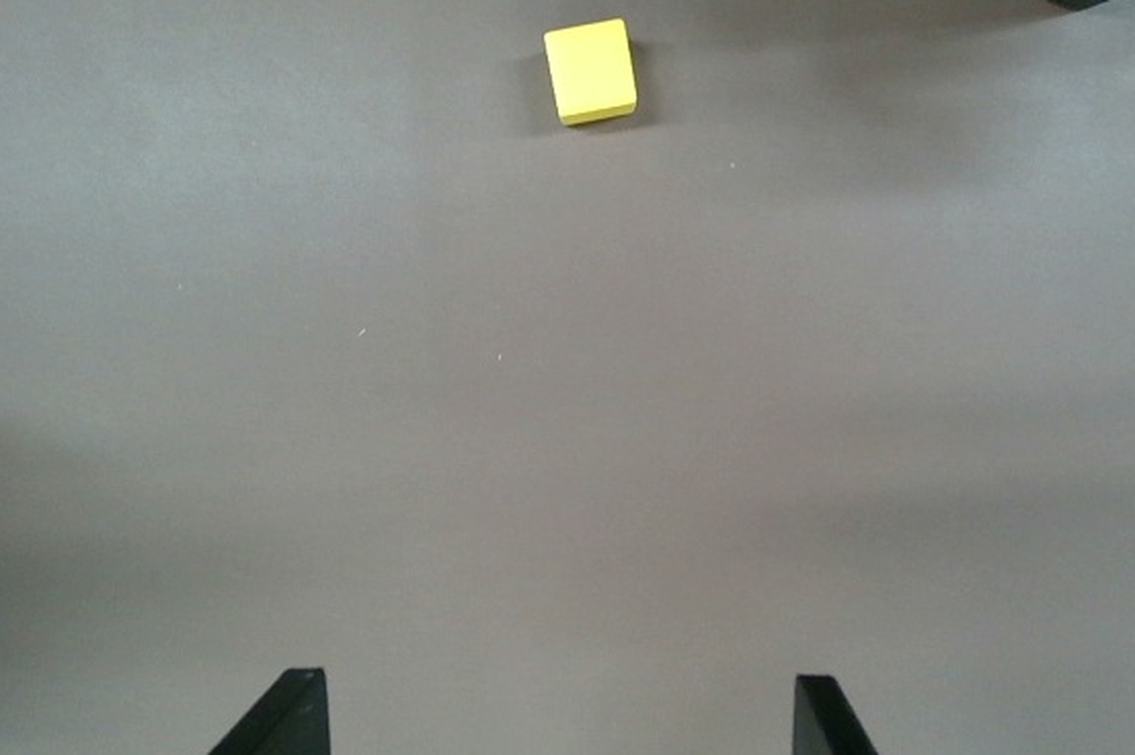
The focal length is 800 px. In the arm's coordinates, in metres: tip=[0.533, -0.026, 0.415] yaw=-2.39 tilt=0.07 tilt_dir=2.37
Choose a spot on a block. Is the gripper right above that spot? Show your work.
Block: at (592, 74)
Where the gripper would land: (598, 379)
Offset right in the picture ≈ 0.001 m
Offset up in the picture ≈ 0.197 m
Picture right, in the arm's axes = (cos(yaw), sin(yaw)) = (cos(-2.39), sin(-2.39)) = (-0.731, -0.683)
Picture up, in the arm's axes = (-sin(yaw), cos(yaw)) = (0.683, -0.731)
Move = offset right * picture right + offset up * picture up = 0.001 * (-0.731, -0.683) + 0.197 * (0.683, -0.731) = (0.134, -0.145) m
Goal = tip + move = (0.533, -0.026) + (0.134, -0.145) = (0.667, -0.171) m
Distance to move = sqrt(0.134^2 + (-0.145)^2) = 0.197 m
Lined up (within 0.02 m)? 0.197 >= 0.02, so no
